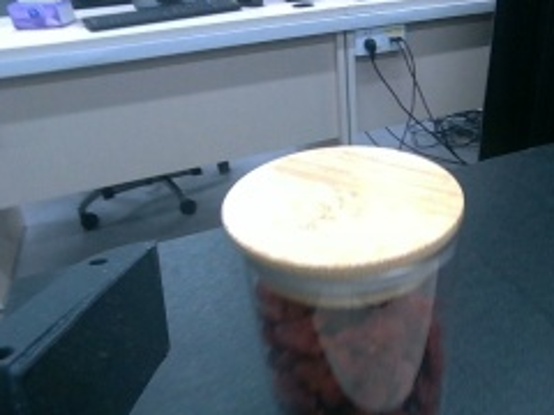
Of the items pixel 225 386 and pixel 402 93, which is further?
pixel 402 93

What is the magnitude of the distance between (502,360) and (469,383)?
0.127ft

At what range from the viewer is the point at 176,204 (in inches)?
86.90

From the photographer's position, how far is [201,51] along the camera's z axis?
1520 millimetres

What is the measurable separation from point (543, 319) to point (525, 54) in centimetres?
103.1

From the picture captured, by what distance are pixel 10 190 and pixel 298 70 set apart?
3.005 ft

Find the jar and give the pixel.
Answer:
(347, 312)

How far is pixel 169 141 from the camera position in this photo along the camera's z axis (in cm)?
160.9

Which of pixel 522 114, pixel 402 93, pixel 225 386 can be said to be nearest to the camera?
pixel 225 386

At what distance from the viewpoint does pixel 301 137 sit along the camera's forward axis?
1.70m

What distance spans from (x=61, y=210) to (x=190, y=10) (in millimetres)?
1087

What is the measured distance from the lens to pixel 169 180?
2.23 m

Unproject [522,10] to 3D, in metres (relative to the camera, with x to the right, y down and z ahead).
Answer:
(0.612, -0.495, 1.179)

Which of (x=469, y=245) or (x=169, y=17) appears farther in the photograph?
(x=169, y=17)

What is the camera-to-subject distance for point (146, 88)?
1.53 metres

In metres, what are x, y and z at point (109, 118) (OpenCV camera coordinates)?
(-0.473, -0.256, 1.544)

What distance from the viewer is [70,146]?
155.6 cm

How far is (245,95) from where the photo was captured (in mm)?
1599
